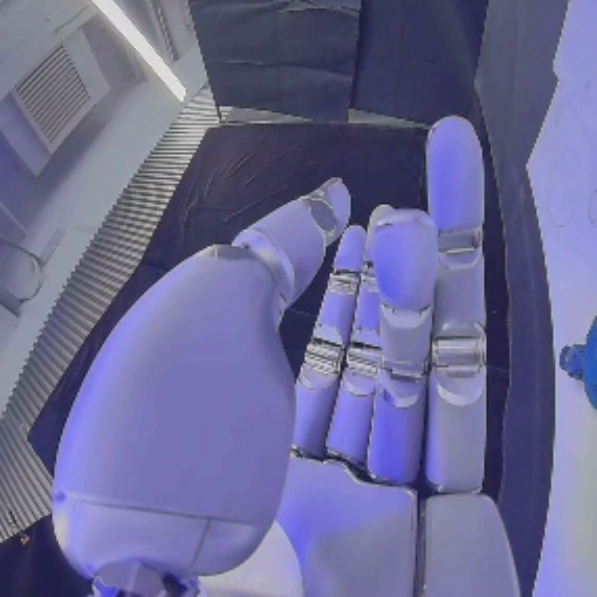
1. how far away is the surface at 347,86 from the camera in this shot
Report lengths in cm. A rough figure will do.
The depth is 106 cm.
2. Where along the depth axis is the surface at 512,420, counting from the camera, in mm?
Approximately 250 mm.
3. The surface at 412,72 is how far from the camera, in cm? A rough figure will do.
Depth: 93 cm.
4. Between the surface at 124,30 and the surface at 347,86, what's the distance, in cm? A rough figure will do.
The distance is about 126 cm.
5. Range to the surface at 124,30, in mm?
Maybe 1110 mm.
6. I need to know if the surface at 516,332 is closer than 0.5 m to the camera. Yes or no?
yes
